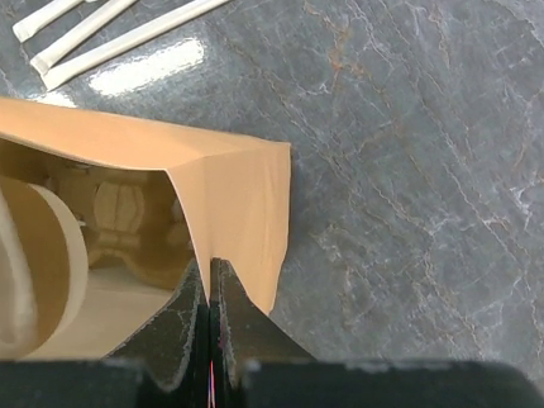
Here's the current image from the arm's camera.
Depth reading at pixel (432, 13) in cm? A rough figure will do. Return JSON. -> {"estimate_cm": 40}
what is distance of pixel (218, 56) to the camera
Measure in cm. A rough figure will do. Return JSON. -> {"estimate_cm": 39}
Check whether pixel (268, 332) lies at a greater depth than pixel (523, 331). Return JSON. -> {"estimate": false}
Compute the norm of the vector from pixel (296, 123) to pixel (523, 331). Measure in cm. A rough figure will do. Return JSON. -> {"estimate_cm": 25}
From the viewpoint of this shot, is pixel (6, 56) under 20 cm away? Return JSON. -> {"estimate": false}
Straight-line distance, pixel (6, 56) to pixel (432, 13) in cm? A rough figure will do. Return JSON. -> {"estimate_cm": 34}
Can you tell how far pixel (296, 123) is from the camera in cm? A rough figure will do. Return JSON. -> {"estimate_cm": 40}
What's the distance from my viewpoint to pixel (430, 42) in cm? A rough figure will do. Return JSON. -> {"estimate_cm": 40}
